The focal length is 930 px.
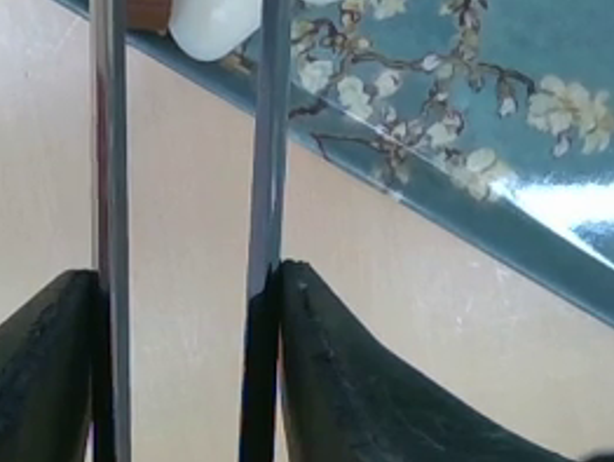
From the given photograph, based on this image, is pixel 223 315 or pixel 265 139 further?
pixel 223 315

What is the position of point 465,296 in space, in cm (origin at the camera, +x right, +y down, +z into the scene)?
(4.7, 1.9, 28.5)

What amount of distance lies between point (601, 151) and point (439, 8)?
61 mm

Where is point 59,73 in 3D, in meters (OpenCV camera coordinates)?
(-0.074, -0.047, 0.268)

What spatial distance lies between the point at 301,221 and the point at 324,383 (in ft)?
0.598

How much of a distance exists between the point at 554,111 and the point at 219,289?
111 millimetres

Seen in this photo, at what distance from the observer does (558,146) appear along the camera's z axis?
10.53 inches

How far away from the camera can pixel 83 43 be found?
0.871ft

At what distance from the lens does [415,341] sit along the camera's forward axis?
0.949 ft

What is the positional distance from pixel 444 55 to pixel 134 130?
0.302 ft

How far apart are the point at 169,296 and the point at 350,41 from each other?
95 millimetres

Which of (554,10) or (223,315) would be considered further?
(223,315)

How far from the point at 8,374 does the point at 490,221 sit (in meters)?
0.191

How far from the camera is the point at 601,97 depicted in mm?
263

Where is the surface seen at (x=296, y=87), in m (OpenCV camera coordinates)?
(-0.003, -0.041, 0.264)

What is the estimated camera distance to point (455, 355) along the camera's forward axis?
29.0 cm

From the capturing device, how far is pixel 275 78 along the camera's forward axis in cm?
25.8

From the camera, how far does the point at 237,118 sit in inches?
10.63

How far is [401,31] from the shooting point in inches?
10.19

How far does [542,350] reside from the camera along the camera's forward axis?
29.0cm
